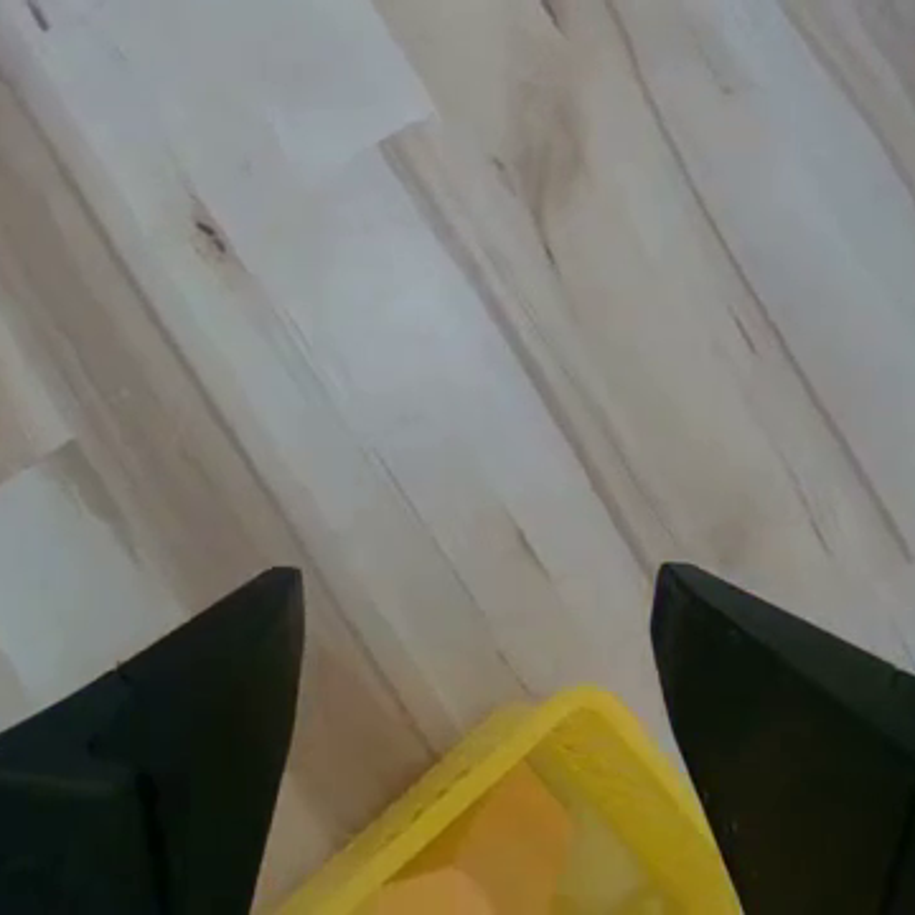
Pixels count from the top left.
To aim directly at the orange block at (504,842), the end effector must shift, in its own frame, down.
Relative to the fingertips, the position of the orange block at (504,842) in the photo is lower.
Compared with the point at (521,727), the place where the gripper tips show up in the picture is higher.
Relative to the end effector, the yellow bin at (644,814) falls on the right.
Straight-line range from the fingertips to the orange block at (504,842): 12 cm.
